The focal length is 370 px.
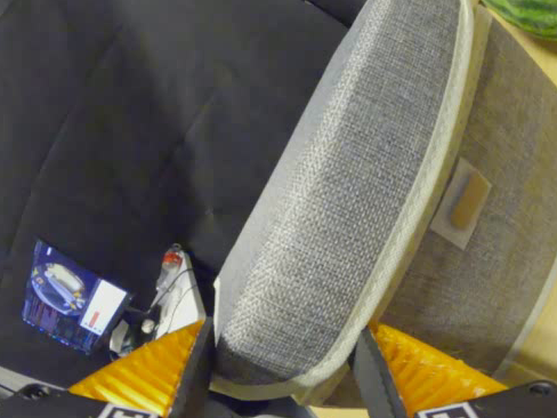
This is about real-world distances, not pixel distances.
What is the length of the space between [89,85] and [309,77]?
0.642 metres

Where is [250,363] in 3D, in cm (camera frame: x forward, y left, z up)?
(12.1, 1.0, -6.4)

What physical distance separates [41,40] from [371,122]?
1.130 meters

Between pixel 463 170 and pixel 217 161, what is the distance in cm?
94.1

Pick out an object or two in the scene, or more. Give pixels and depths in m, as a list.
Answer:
- grey fabric storage box (509, 219): 0.176 m

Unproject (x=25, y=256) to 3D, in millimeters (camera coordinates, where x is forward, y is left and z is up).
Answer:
(1032, 861, -223)

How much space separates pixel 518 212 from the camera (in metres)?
0.179

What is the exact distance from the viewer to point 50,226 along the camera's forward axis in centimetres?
102.3

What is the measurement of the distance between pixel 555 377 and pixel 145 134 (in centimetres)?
106.1

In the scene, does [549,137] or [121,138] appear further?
[121,138]

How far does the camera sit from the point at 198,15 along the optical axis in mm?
863

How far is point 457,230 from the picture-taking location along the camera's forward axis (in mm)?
159

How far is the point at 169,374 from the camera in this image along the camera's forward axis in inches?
3.77

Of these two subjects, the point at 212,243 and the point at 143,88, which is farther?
the point at 212,243

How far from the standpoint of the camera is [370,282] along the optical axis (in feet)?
0.406

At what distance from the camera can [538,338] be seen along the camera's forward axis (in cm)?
20.0

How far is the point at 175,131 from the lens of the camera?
0.995 metres

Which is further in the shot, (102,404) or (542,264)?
(542,264)
